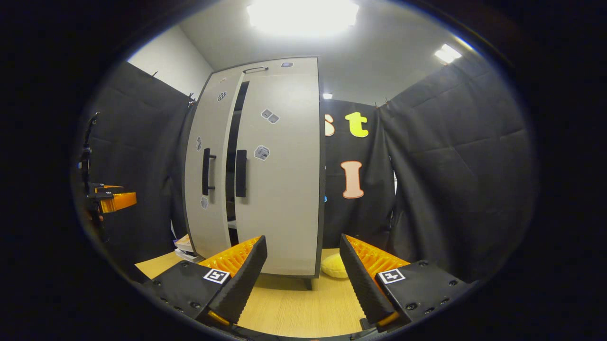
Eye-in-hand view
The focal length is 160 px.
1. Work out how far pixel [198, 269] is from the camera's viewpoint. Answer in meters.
Looks like 0.057 meters.
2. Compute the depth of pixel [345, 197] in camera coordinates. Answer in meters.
Estimated at 1.061 meters.
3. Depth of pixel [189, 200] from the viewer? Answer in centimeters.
Looks like 43.8 centimeters.
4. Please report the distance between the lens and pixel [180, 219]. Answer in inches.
37.0 inches or so.
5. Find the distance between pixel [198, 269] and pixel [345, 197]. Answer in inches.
42.2 inches or so.
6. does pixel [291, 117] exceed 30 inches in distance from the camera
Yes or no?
No
